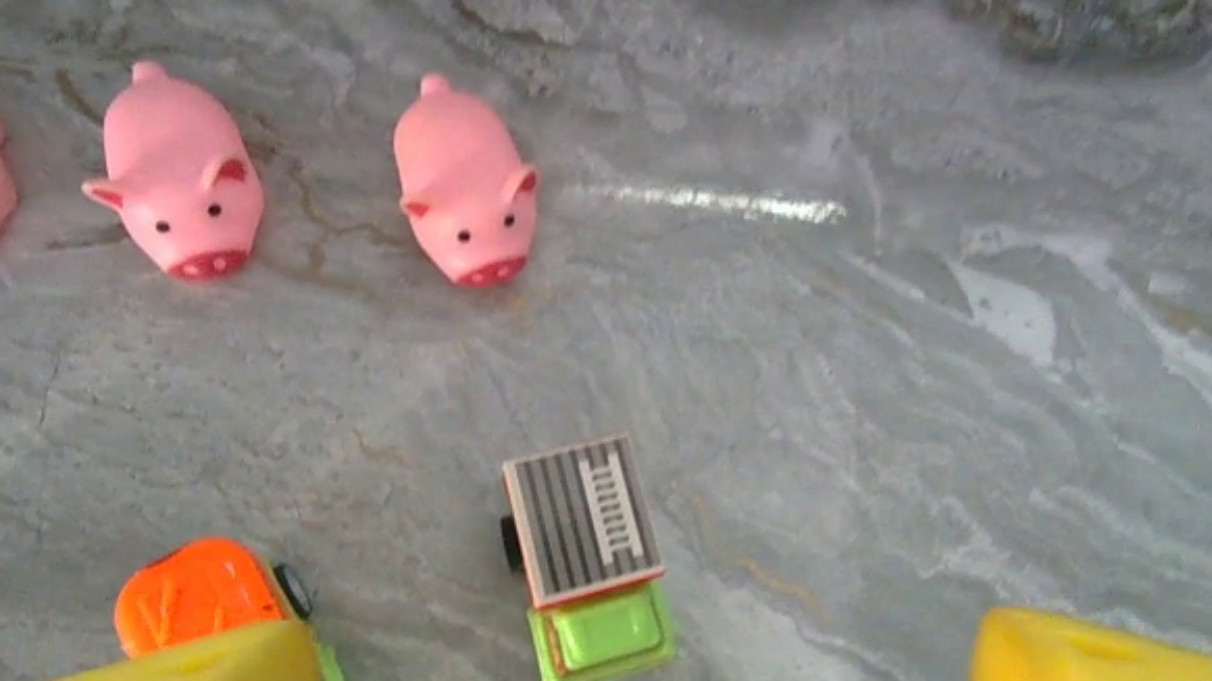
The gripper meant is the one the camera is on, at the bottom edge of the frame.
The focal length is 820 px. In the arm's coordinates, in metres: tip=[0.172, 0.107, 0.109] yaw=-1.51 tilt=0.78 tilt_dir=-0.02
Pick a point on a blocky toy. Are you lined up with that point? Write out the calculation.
Blocky toy: at (577, 532)
Spot straight below the gripper: (618, 645)
Offset right in the picture ≈ -0.008 m
Offset up in the picture ≈ 0.021 m
Picture right, in the arm's axes = (cos(yaw), sin(yaw)) = (cos(-1.51), sin(-1.51)) = (0.061, -0.998)
Picture up, in the arm's axes = (-sin(yaw), cos(yaw)) = (0.998, 0.061)
Move = offset right * picture right + offset up * picture up = -0.008 * (0.061, -0.998) + 0.021 * (0.998, 0.061) = (0.020, 0.009) m
Target = tip + move = (0.172, 0.107) + (0.020, 0.009) = (0.192, 0.116) m
Length of the move = sqrt(0.020^2 + 0.009^2) = 0.022 m
Lined up (within 0.02 m)? 0.022 >= 0.02, so no
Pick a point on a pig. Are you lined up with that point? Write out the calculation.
Pig: at (184, 190)
Spot straight below the gripper: (618, 645)
Offset right in the picture ≈ -0.096 m
Offset up in the picture ≈ 0.096 m
Picture right, in the arm's axes = (cos(yaw), sin(yaw)) = (cos(-1.51), sin(-1.51)) = (0.061, -0.998)
Picture up, in the arm's axes = (-sin(yaw), cos(yaw)) = (0.998, 0.061)
Move = offset right * picture right + offset up * picture up = -0.096 * (0.061, -0.998) + 0.096 * (0.998, 0.061) = (0.090, 0.102) m
Target = tip + move = (0.172, 0.107) + (0.090, 0.102) = (0.262, 0.209) m
Length of the move = sqrt(0.090^2 + 0.102^2) = 0.136 m
Lined up (within 0.02 m)? 0.136 >= 0.02, so no
